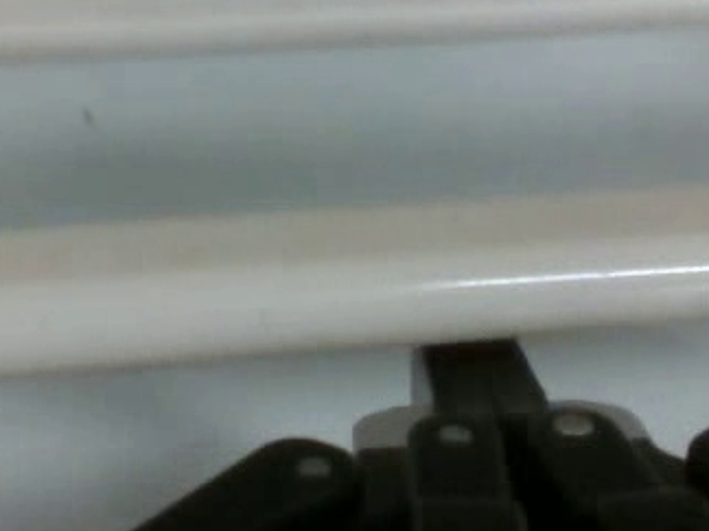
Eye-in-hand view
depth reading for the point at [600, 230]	17.2 cm
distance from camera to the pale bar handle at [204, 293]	16.0 cm
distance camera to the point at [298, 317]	16.3 cm
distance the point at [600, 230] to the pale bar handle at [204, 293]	5.1 cm
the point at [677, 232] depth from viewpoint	17.2 cm
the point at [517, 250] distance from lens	16.8 cm
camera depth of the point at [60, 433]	28.1 cm
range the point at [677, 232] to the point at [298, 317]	5.0 cm
